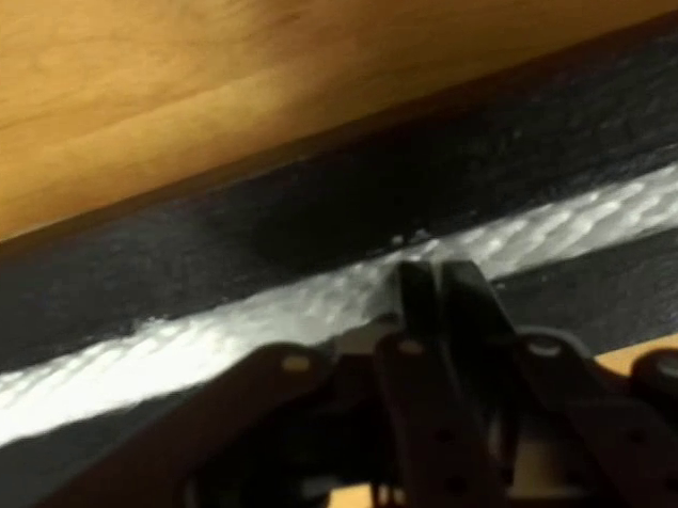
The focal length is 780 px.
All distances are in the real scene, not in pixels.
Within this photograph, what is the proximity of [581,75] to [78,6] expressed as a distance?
0.413ft

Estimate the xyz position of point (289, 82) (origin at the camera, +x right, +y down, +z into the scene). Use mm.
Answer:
(-13, -46, 207)

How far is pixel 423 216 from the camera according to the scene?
16.6cm

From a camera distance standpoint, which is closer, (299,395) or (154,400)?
(299,395)

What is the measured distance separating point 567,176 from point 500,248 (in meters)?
0.020

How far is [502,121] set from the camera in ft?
0.516

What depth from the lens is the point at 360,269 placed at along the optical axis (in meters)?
0.171

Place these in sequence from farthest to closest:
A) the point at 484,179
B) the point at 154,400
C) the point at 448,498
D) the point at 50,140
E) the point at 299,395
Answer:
the point at 50,140 > the point at 154,400 > the point at 484,179 > the point at 299,395 > the point at 448,498

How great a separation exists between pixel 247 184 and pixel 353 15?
6.4 centimetres

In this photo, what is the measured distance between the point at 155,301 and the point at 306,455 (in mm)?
68

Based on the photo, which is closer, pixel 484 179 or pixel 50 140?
pixel 484 179

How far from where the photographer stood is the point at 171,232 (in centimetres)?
16.7

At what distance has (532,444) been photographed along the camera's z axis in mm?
122

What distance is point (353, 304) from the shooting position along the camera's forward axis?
0.571 feet

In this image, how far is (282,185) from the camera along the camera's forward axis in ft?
0.534

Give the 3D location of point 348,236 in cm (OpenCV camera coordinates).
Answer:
(0.2, -0.4, 16.8)

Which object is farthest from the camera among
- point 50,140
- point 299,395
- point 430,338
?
point 50,140

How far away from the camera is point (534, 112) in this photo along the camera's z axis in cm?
15.6

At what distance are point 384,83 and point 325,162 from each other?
5.6 centimetres

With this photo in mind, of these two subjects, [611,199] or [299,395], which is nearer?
[299,395]

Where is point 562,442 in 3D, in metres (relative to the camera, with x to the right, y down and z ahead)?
(0.030, 0.025, 0.107)

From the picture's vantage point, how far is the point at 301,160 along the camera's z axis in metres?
0.161

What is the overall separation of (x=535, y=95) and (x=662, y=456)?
81 mm
